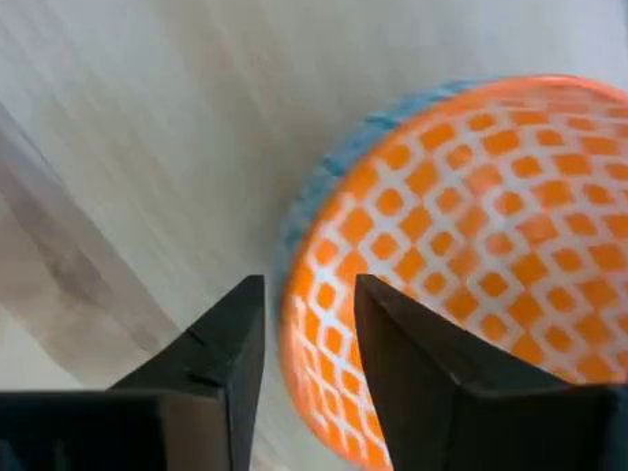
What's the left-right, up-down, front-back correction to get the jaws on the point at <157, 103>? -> left: 5.0 centimeters; up: 4.2 centimeters; forward: 5.5 centimeters
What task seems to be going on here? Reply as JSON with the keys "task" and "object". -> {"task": "reaching for or gripping an object by its edge", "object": "round orange and white patterned item"}
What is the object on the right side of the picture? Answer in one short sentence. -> It is a round orange object with a white lattice pattern and a bluish edge.
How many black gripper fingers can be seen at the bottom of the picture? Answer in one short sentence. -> There are two black gripper fingers.
